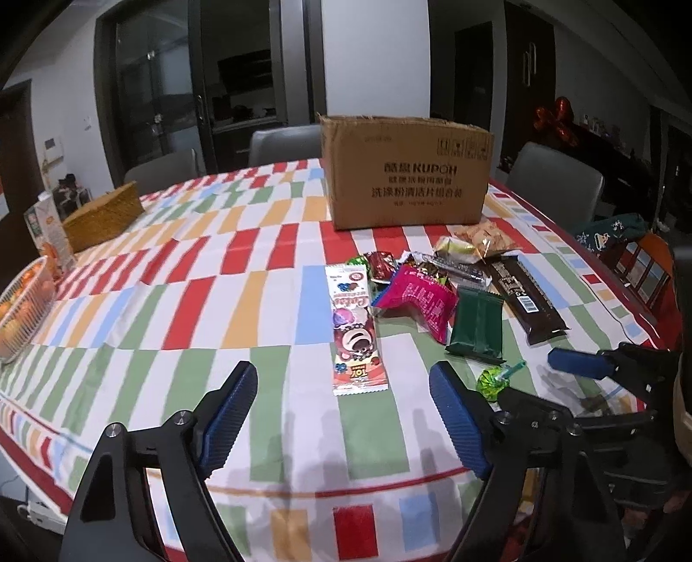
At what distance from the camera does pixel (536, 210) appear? around 44.0 centimeters
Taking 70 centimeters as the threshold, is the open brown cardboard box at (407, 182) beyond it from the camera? no
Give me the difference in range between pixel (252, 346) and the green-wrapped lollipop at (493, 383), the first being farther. around 6.0 centimeters
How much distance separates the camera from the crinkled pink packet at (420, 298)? around 21.7 centimeters
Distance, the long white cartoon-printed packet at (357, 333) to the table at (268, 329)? around 8.2 centimeters
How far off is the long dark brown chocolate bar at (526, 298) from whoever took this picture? around 22.6 centimeters
